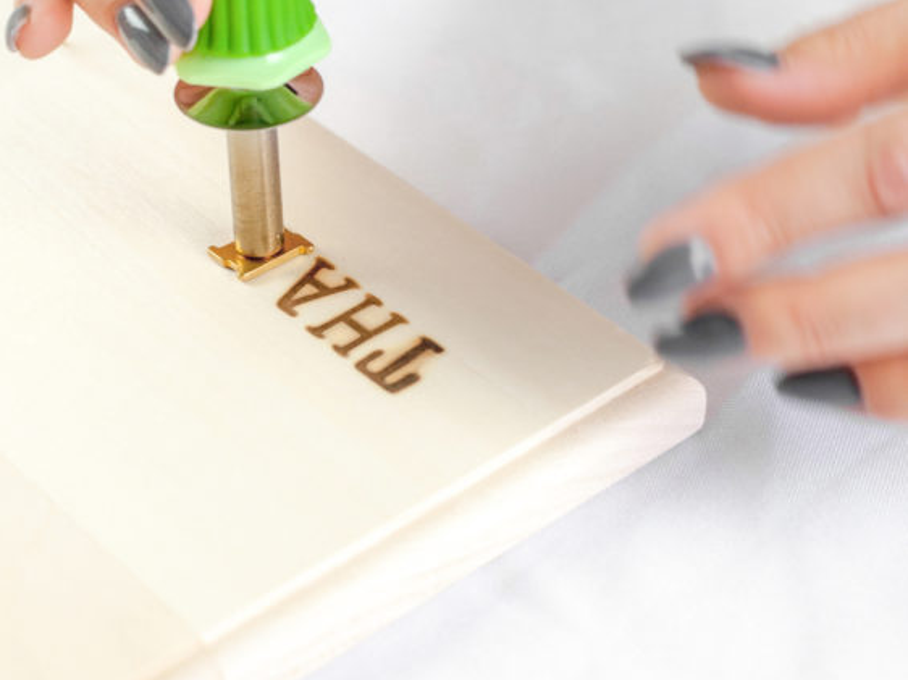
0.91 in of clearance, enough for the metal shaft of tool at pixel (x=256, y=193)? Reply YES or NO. YES
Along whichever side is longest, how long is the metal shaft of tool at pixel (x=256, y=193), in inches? 1.0 in
